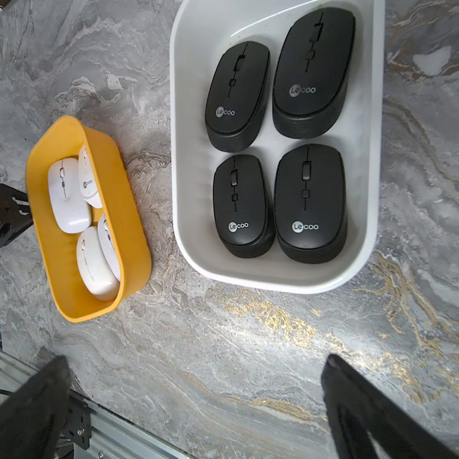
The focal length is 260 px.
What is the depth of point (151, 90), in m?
0.339
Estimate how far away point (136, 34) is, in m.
0.346
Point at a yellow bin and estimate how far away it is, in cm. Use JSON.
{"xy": [66, 136], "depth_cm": 37.8}
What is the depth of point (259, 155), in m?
0.262
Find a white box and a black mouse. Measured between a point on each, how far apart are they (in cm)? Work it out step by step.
White box: at (214, 24), depth ≈ 25.5 cm
Black mouse: at (311, 77), depth ≈ 20.7 cm
Gap in the image plane ≈ 10.6 cm
Depth gap = 25.5 - 20.7 = 4.8 cm
Distance = √(gap in the image plane² + depth gap²) = √(10.6² + 4.8²) = 11.6 cm
